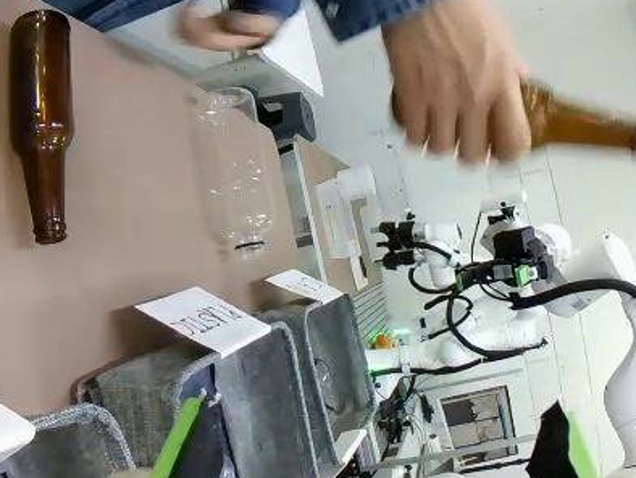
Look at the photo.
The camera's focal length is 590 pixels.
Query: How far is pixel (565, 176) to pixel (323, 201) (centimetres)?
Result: 204.2
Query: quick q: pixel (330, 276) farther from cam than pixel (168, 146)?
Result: Yes
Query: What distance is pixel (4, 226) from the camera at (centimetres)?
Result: 40.7
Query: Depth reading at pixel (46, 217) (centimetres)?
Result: 41.8
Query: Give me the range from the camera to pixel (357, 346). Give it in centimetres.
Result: 101.5
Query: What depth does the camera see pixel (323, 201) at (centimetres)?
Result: 215.0
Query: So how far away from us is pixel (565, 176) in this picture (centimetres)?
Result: 346.6
